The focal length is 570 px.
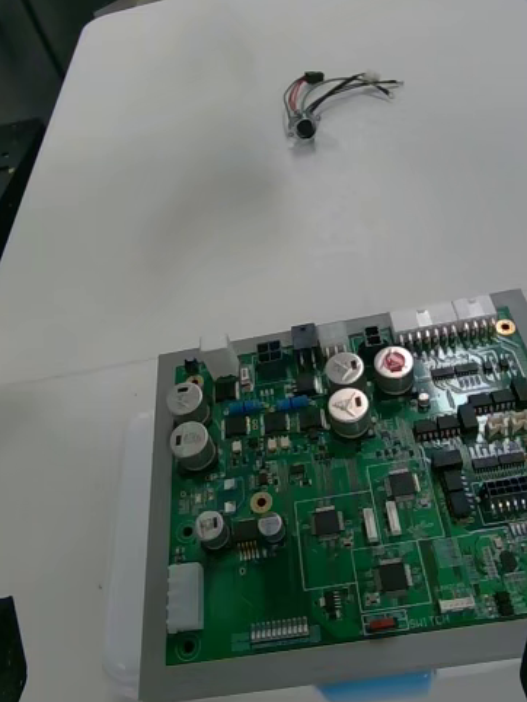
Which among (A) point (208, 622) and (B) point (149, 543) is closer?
(A) point (208, 622)

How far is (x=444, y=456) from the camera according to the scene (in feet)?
0.77

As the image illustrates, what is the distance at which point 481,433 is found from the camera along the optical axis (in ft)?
0.81

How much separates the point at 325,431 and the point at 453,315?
0.09m

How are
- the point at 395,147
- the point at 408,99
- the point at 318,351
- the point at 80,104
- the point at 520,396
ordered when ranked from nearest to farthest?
the point at 520,396, the point at 318,351, the point at 395,147, the point at 408,99, the point at 80,104

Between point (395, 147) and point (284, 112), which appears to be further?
point (284, 112)

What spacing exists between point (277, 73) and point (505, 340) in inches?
25.82

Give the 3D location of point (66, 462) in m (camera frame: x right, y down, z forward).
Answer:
(-0.154, 0.087, 0.453)

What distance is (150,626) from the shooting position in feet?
0.74

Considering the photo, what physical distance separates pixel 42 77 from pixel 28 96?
0.17 metres

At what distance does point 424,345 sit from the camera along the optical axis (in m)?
0.28

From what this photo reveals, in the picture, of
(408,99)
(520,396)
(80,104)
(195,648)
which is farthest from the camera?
(80,104)

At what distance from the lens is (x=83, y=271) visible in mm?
601

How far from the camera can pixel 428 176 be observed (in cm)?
58.0

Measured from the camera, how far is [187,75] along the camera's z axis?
84.8 cm

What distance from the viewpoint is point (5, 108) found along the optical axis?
8.587 ft

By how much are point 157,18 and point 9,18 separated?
303.2cm

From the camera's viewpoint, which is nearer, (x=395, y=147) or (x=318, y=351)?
(x=318, y=351)

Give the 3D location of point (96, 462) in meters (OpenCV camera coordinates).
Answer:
(-0.128, 0.086, 0.446)

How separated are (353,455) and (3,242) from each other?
5.938 feet

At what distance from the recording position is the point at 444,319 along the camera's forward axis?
0.899 feet

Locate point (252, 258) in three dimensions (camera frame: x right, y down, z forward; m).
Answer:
(-0.010, -0.090, 0.557)

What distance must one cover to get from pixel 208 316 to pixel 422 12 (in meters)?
0.63
